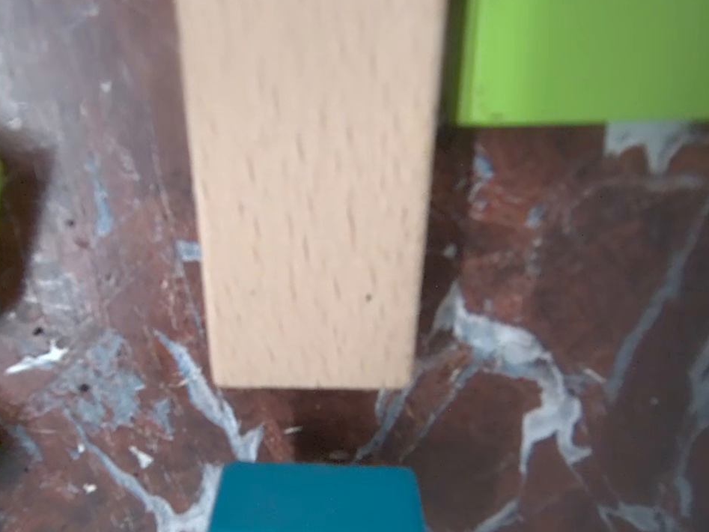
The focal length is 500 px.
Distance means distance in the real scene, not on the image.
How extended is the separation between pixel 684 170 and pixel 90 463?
11.1cm

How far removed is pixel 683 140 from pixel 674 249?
0.015 meters

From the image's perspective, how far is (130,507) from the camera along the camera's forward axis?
9.4cm

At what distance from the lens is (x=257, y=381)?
0.233 ft

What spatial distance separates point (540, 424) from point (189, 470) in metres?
0.067

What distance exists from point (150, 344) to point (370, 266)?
0.043m

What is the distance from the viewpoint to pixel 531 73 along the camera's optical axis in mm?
63

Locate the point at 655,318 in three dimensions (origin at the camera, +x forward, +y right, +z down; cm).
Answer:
(8.8, 4.9, 0.9)

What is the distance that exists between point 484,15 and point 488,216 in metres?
0.028

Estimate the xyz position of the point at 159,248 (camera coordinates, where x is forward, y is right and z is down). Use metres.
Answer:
(0.079, -0.031, -0.002)

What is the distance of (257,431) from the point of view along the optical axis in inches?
3.56

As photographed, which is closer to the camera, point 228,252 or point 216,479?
point 228,252

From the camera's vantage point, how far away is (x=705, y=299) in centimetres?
8.8

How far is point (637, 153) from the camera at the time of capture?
0.080 meters

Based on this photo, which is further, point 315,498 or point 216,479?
point 216,479

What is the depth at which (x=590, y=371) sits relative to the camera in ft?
0.297

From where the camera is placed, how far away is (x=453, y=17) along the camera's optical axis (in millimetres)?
70

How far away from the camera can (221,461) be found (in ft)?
0.302

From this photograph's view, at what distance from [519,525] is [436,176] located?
0.069 m

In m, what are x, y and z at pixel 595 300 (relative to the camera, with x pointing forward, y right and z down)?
(0.086, 0.039, 0.006)
